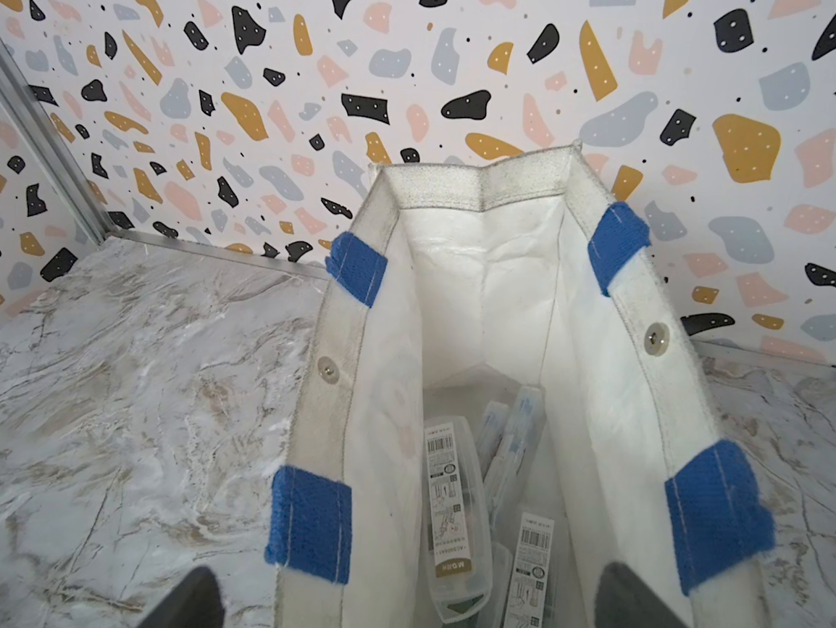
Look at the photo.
Ignoring left-right and up-down, how far ahead of the fingers along the gripper's pointing direction is the bag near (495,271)? Reply in plain English.
The approach-axis offset between the TCP and the bag is 0.276 m.

How far apart sideways are the gripper tips and the bag, and in what direction? Reply in plain English.
The left/right gap between the gripper fingers and the bag measures 0.061 m right.

